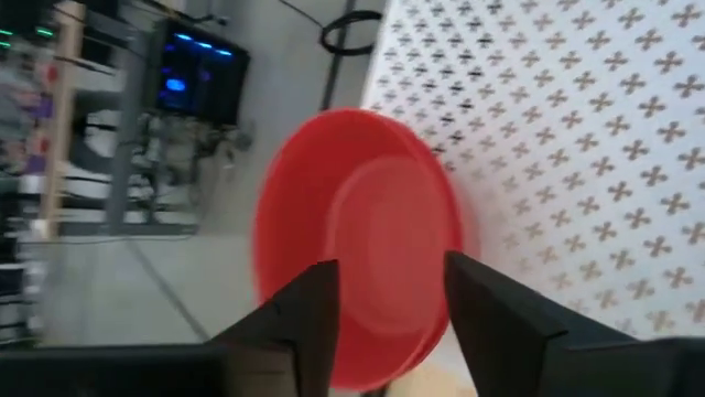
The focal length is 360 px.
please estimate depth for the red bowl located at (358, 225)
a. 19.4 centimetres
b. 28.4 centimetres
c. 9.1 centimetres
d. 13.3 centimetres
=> a
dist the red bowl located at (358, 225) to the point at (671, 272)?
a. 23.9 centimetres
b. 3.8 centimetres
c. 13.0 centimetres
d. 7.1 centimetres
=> c
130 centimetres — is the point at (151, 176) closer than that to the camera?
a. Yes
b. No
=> b
